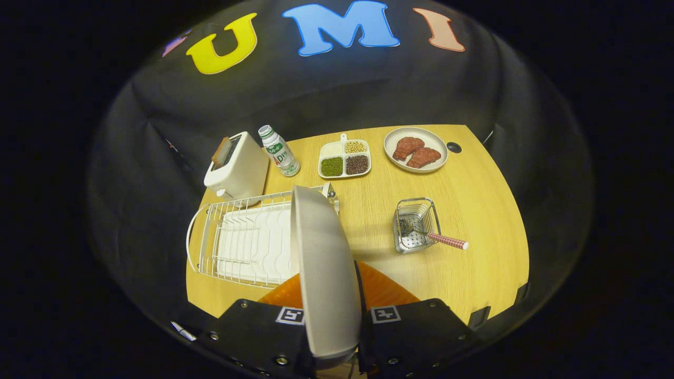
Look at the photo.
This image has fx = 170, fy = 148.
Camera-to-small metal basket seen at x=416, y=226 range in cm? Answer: 35.1
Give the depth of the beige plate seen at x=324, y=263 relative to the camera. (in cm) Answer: 7.8
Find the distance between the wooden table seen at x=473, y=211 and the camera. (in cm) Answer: 34.9
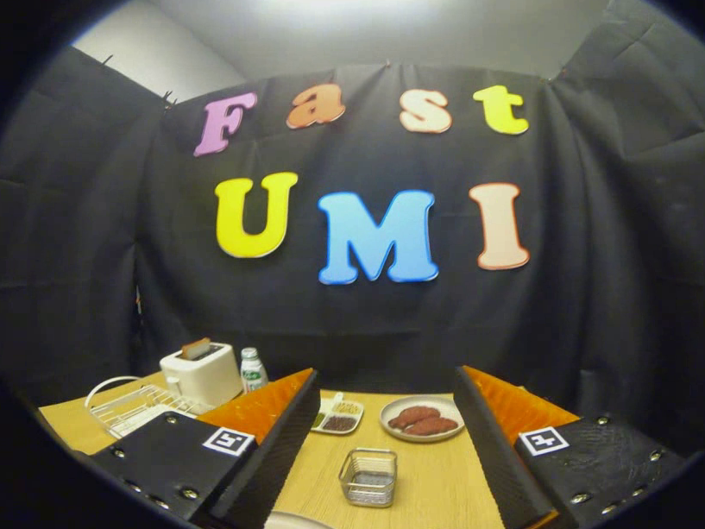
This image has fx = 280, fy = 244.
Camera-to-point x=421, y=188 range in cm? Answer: 79.7
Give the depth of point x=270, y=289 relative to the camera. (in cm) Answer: 85.8
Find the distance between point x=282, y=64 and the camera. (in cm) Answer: 99.2
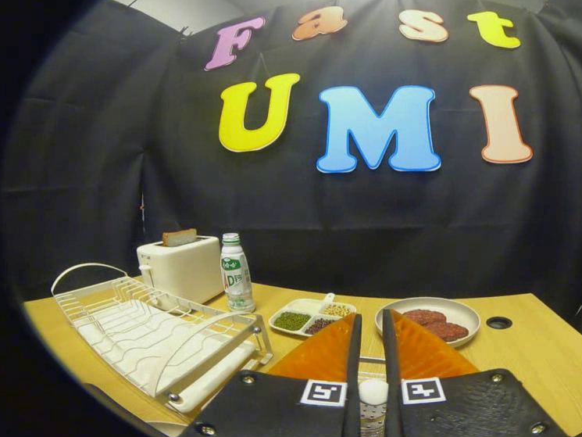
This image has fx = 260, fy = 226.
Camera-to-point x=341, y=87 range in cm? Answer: 67.5
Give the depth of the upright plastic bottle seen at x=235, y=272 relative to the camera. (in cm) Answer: 51.1
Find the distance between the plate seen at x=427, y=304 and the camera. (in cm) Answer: 44.7
